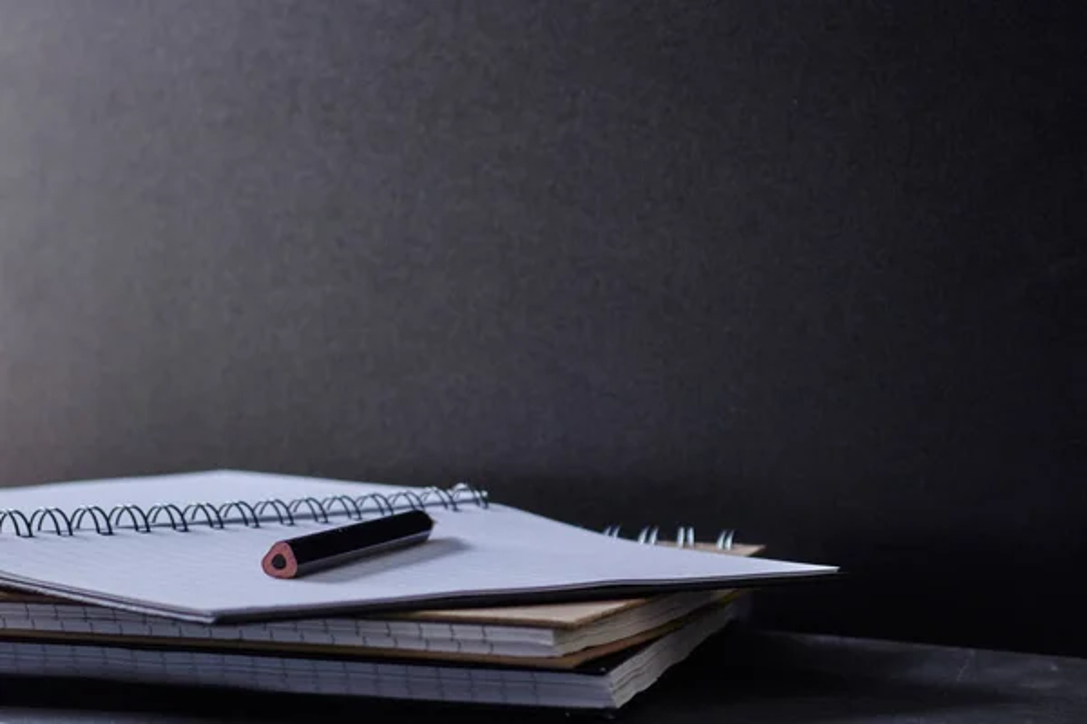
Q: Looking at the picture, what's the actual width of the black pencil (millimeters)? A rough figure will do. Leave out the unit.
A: 10
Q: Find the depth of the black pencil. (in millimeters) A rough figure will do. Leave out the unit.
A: 654
